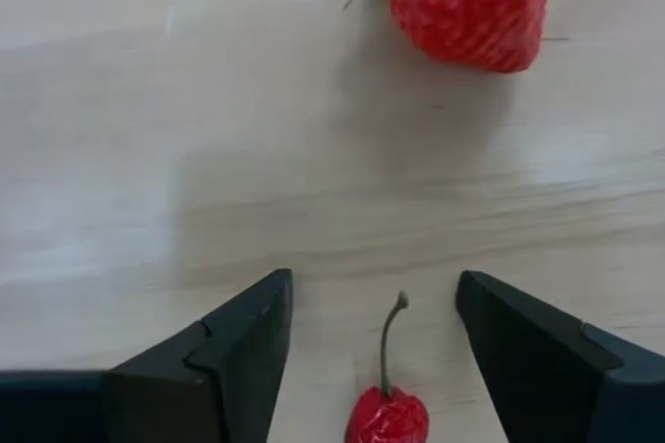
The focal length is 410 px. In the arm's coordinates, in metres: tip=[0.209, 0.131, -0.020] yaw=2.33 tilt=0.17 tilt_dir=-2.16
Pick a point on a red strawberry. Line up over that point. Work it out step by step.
Red strawberry: at (475, 27)
Where the gripper would land: (388, 290)
Offset right in the image ≈ 0.015 m
Offset up in the image ≈ 0.061 m
Image right, in the arm's axes = (cos(yaw), sin(yaw)) = (cos(2.33), sin(2.33)) = (-0.688, 0.725)
Image up, in the arm's axes = (-sin(yaw), cos(yaw)) = (-0.725, -0.688)
Move = offset right * image right + offset up * image up = 0.015 * (-0.688, 0.725) + 0.061 * (-0.725, -0.688) = (-0.055, -0.031) m
Goal = tip + move = (0.209, 0.131) + (-0.055, -0.031) = (0.154, 0.100) m
Length of the move = sqrt((-0.055)^2 + (-0.031)^2) = 0.063 m
Already lined up (within 0.02 m)? 0.063 >= 0.02, so no
